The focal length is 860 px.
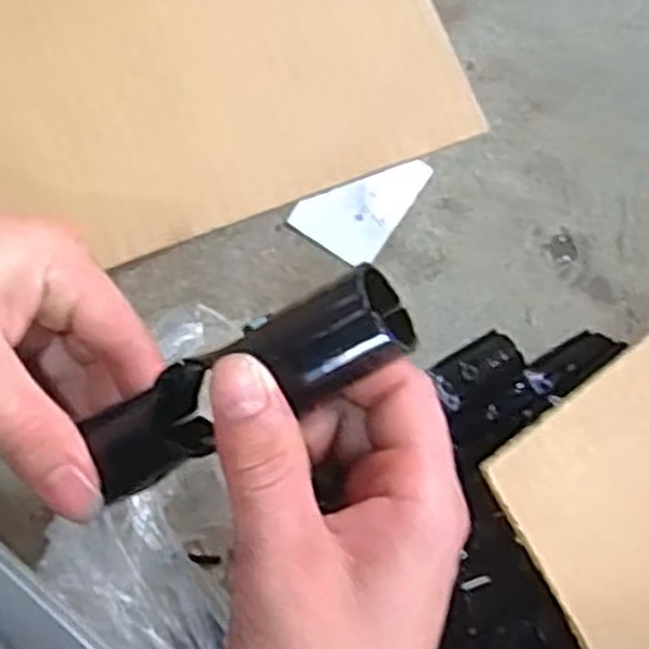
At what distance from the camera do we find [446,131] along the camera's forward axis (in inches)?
14.35

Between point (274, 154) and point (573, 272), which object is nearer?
point (274, 154)

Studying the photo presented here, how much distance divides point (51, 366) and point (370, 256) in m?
0.342

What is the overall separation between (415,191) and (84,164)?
0.342 metres

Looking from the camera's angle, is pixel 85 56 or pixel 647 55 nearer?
pixel 85 56

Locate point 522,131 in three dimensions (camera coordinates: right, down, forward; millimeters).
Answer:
(154, -150, 667)

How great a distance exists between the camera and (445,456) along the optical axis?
0.264 metres

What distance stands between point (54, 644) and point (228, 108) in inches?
10.25

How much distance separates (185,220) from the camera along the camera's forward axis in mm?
344

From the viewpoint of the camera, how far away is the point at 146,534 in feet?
1.604

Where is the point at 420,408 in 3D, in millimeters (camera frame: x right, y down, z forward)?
(29, 25, 269)

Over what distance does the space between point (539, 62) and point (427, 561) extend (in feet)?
1.741

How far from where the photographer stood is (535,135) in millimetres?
666

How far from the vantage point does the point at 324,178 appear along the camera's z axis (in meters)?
0.358

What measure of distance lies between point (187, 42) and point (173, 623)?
1.072 ft

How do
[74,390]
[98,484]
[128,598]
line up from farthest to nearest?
[128,598] → [74,390] → [98,484]

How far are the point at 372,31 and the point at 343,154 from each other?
58 mm

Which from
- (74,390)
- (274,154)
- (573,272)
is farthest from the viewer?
(573,272)

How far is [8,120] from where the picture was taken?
0.336 m

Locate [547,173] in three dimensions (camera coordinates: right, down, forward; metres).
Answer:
(0.170, -0.115, 0.657)

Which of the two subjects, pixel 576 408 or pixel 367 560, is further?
pixel 576 408

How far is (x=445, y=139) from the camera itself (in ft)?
1.197

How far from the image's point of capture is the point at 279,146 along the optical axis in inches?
13.91
